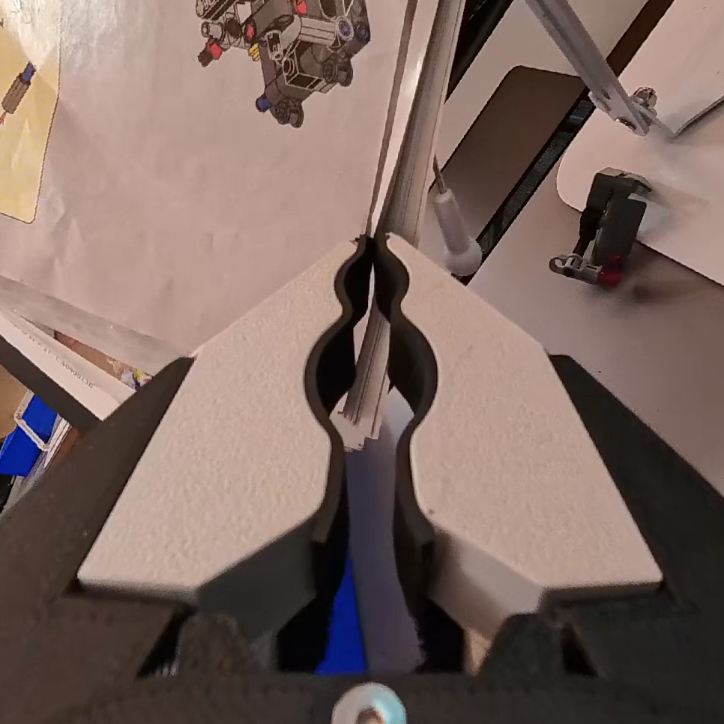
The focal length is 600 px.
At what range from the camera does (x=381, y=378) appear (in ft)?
0.487

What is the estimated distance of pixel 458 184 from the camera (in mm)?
402

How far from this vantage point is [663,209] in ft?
0.813

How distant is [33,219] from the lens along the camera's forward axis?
0.181 metres

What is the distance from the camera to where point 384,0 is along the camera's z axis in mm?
121

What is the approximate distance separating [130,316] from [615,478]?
0.480 ft

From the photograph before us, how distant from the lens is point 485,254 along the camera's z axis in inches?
13.89

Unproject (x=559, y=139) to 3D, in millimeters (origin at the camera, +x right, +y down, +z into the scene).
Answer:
(115, -131, 333)

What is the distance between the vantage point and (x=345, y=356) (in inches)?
4.17

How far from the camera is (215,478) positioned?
77 mm

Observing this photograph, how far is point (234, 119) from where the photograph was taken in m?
0.142

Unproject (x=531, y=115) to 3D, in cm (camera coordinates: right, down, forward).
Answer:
(10.7, -15.7, 36.1)

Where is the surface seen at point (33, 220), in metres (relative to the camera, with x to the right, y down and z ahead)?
(-0.099, -0.045, 0.181)
